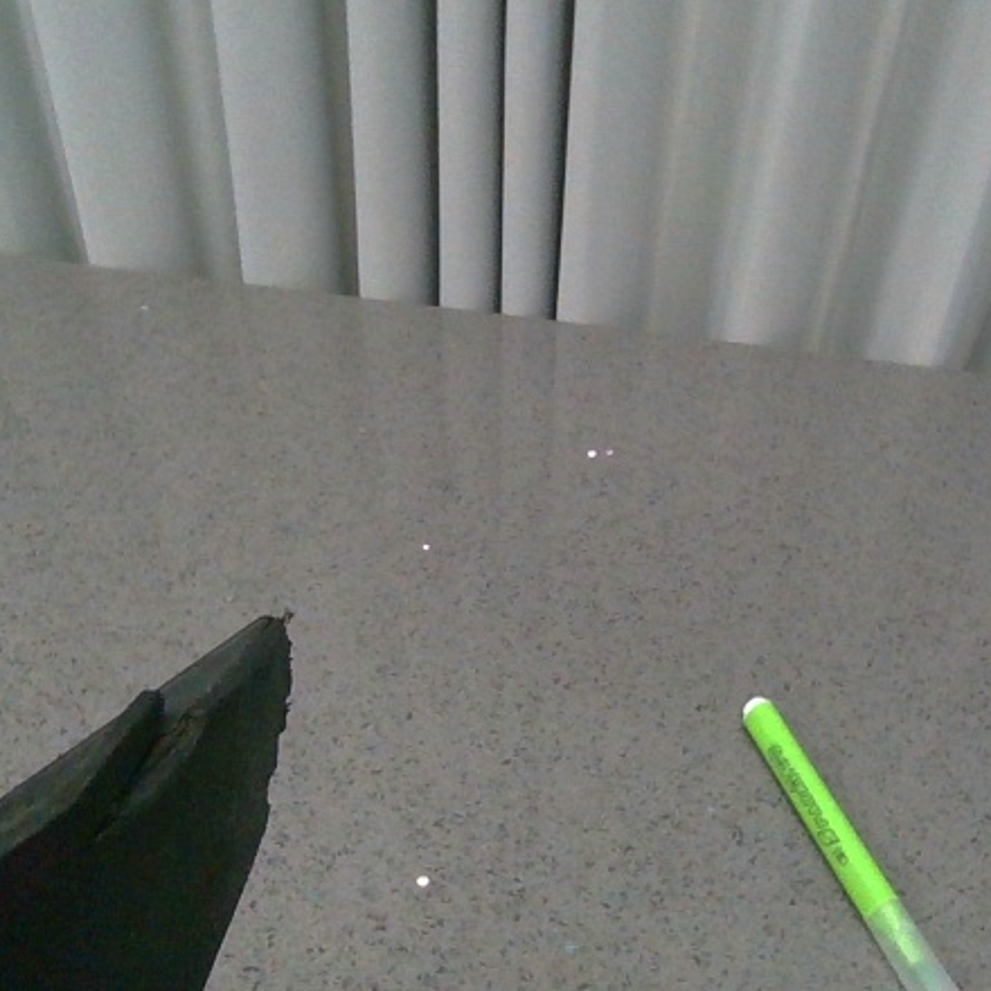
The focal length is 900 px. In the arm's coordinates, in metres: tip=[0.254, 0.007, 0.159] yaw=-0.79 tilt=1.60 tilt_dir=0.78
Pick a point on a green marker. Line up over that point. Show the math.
Green marker: at (834, 838)
Spot straight below the gripper: below the picture
Gap right in the picture ≈ 0.095 m
Gap up in the picture ≈ 0.146 m
Picture right, in the arm's axes = (cos(yaw), sin(yaw)) = (cos(-0.79), sin(-0.79)) = (0.704, -0.710)
Picture up, in the arm's axes = (-sin(yaw), cos(yaw)) = (0.710, 0.704)
Move = gap right * picture right + gap up * picture up = 0.095 * (0.704, -0.710) + 0.146 * (0.710, 0.704) = (0.171, 0.035) m
Target = tip + move = (0.254, 0.007) + (0.171, 0.035) = (0.425, 0.042) m
Length of the move = sqrt(0.171^2 + 0.035^2) = 0.175 m
Lined up before moving (within 0.02 m)? 0.175 >= 0.02, so no
